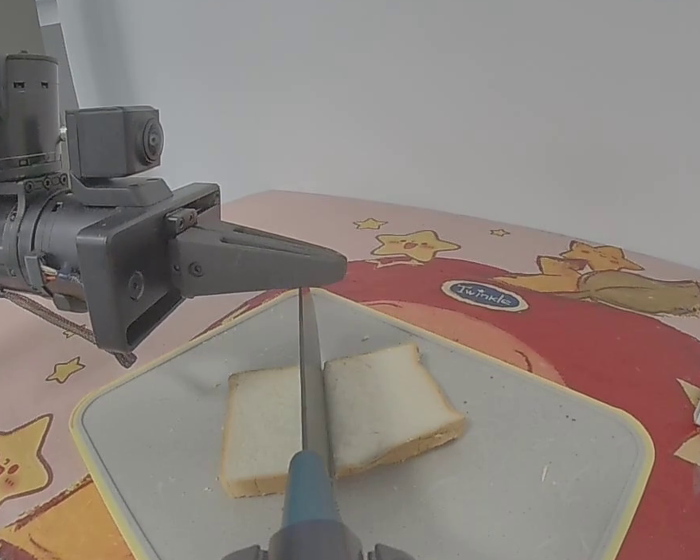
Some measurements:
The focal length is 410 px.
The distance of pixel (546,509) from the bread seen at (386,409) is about 3.2 inches.
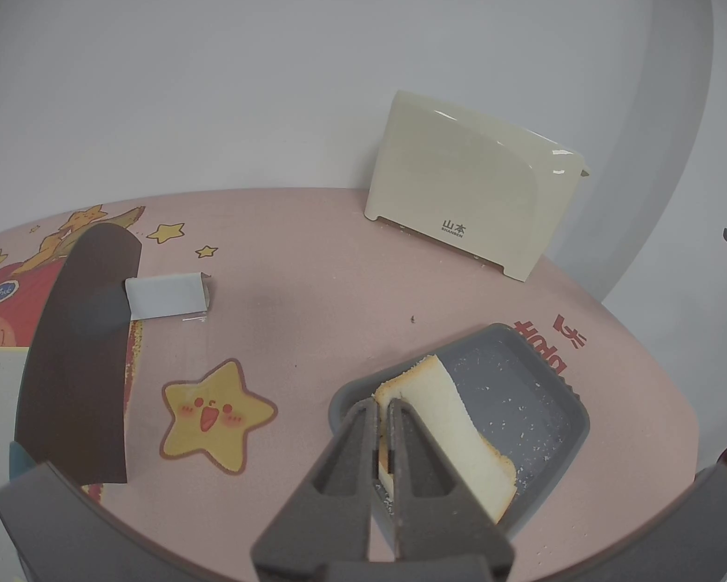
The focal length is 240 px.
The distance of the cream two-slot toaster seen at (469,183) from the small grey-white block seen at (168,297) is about 10.9 inches.
